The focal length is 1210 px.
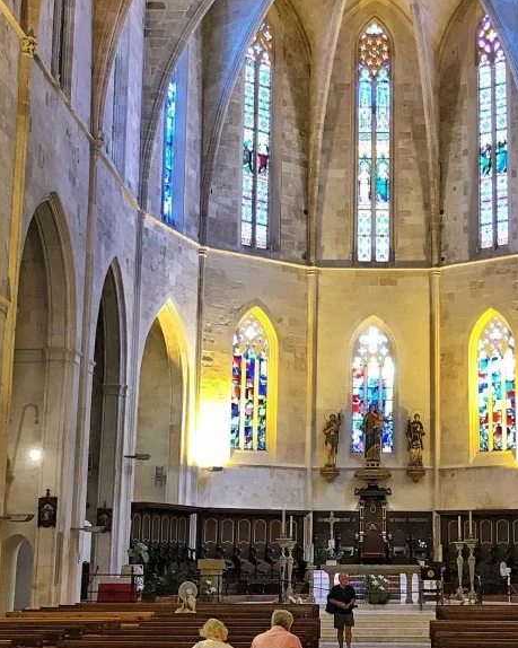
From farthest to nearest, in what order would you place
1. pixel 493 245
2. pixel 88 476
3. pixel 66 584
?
pixel 493 245 > pixel 88 476 > pixel 66 584

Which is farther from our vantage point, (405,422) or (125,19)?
(405,422)

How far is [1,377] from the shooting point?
19638mm

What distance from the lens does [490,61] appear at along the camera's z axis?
34922 millimetres

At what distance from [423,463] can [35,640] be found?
76.2ft

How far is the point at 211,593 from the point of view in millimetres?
27946

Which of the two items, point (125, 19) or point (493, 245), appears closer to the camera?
point (125, 19)

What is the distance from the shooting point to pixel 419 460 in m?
34.2

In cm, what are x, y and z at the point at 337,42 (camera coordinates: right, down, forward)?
(237, -842, 3600)

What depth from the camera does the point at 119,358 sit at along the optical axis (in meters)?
28.8

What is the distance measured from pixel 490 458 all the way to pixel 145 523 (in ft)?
32.0

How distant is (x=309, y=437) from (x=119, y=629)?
21.6 meters

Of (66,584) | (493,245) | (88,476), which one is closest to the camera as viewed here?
(66,584)

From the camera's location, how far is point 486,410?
34.1 metres

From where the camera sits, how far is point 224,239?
34.5m

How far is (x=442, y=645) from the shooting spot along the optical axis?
12877 millimetres

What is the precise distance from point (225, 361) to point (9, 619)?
18422mm

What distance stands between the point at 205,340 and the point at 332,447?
4.88 meters

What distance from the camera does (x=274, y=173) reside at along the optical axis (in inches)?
1416

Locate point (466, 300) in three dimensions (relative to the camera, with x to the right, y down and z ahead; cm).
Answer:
(601, -67, 3457)

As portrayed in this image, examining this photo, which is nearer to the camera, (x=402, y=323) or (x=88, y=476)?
(x=88, y=476)

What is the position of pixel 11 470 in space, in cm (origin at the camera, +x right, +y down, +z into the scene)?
(-452, 269, 2278)

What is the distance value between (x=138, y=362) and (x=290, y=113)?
10.6 m
